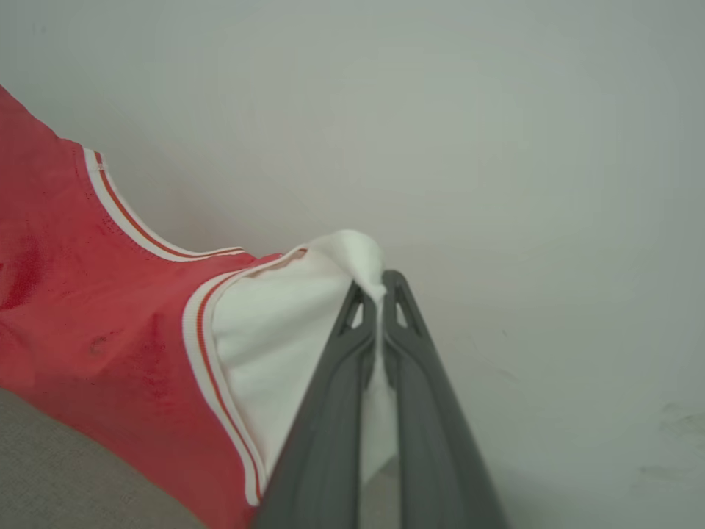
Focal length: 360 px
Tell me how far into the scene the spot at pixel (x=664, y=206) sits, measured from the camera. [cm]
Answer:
Roughly 25.0 cm
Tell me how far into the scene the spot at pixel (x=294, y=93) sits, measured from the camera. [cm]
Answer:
Roughly 28.8 cm
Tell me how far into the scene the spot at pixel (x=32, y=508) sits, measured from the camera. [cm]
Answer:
Roughly 24.9 cm
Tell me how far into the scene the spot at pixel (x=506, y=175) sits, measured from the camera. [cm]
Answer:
Roughly 27.2 cm
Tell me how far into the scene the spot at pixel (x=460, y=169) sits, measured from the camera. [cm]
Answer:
Roughly 28.1 cm
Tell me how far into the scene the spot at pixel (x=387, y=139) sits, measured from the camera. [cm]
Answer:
Roughly 28.5 cm
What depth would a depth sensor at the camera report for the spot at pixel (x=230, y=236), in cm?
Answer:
Roughly 38.1 cm
